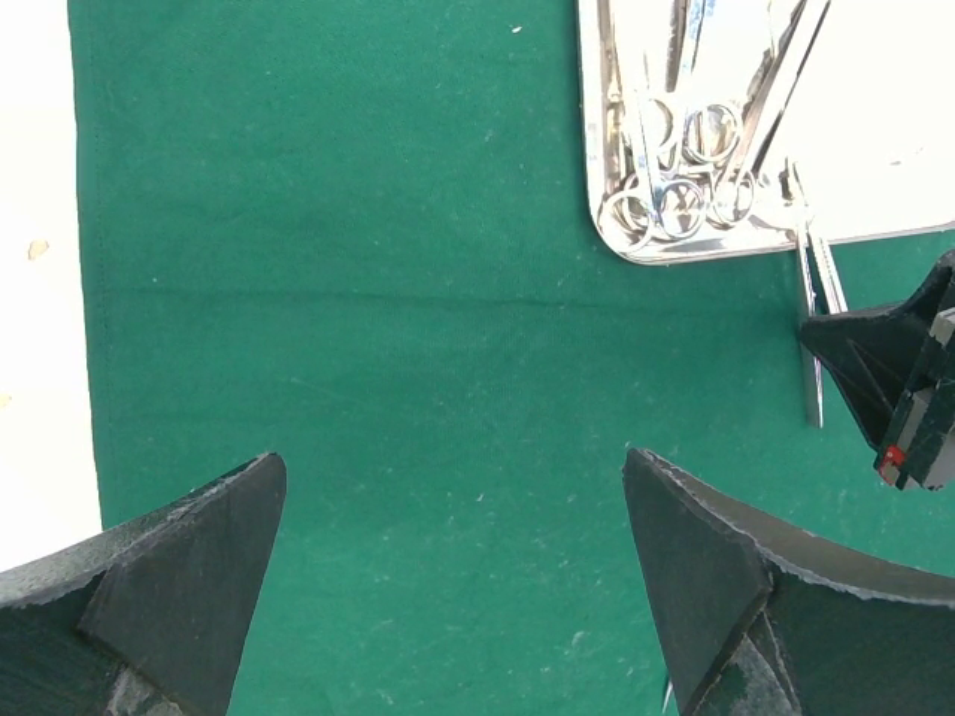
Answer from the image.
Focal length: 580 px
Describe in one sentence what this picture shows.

A shiny metal tray of instruments sits on a green cloth, with dark gripper jaws at the bottom and another black gripper holding a metal instrument at the right.

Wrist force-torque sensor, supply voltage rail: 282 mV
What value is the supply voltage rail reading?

The supply voltage rail reads 282 mV.

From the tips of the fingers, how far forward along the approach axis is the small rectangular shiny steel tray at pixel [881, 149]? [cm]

About 20.2 cm

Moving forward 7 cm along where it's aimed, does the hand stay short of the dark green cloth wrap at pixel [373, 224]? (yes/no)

Yes

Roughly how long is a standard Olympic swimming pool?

A standard Olympic swimming pool is 50 metres long.

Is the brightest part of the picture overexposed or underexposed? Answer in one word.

Overexposed

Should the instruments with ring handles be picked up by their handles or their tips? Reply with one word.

Handles

